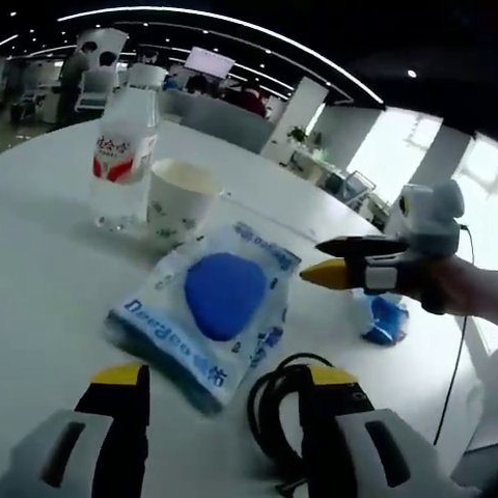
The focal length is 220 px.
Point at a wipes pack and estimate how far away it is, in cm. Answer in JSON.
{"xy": [204, 319], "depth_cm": 18.0}
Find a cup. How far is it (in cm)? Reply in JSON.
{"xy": [184, 192], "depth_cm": 17.8}
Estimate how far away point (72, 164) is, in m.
0.287
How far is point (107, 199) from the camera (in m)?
0.189
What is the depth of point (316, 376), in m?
0.090
